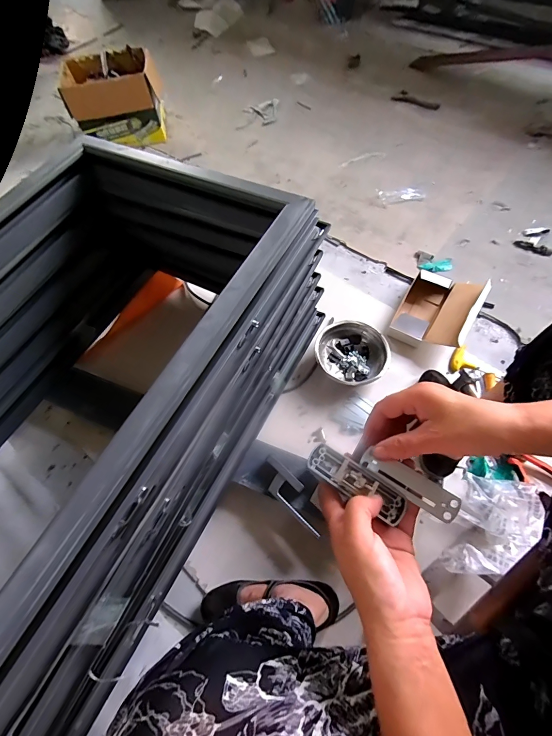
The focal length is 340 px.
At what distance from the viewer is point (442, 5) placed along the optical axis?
1.88m

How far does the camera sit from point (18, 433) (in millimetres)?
855

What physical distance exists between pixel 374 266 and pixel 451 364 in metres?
0.40

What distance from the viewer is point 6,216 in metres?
0.66

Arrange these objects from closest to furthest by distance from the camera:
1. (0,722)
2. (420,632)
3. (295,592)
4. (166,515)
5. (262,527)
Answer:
(420,632)
(0,722)
(166,515)
(295,592)
(262,527)

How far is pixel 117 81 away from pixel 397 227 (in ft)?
3.77

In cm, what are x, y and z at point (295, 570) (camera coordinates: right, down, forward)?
(3.9, 40.1, 67.0)

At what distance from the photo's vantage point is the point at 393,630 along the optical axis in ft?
0.79

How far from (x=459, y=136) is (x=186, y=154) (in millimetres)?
1131

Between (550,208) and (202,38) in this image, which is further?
(202,38)

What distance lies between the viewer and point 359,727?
0.816 feet

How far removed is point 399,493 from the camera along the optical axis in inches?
12.83

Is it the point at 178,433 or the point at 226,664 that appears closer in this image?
the point at 226,664

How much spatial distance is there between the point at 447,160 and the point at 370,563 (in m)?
1.55

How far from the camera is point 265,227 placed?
63.3 centimetres

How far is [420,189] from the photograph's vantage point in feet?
4.07

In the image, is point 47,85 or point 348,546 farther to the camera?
point 47,85

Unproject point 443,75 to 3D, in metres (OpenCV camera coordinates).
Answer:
(0.774, -1.349, 1.565)

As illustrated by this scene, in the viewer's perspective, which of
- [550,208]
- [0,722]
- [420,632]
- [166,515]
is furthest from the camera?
[550,208]

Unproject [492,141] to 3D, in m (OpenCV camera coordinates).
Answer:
(0.871, -0.912, 1.367)

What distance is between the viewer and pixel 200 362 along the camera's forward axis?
0.44 m

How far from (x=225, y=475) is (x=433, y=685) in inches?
19.77

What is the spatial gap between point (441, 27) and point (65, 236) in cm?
224.6
